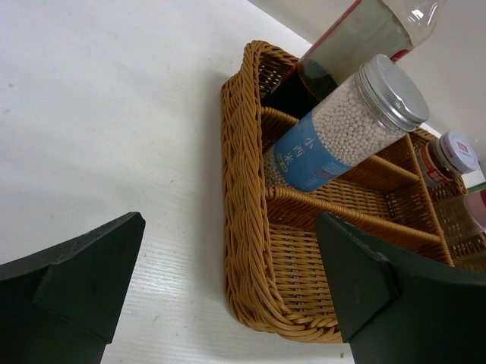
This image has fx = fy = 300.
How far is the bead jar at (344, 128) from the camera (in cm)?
23.2
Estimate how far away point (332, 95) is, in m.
0.222
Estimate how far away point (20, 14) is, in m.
0.254
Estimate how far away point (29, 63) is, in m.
0.238
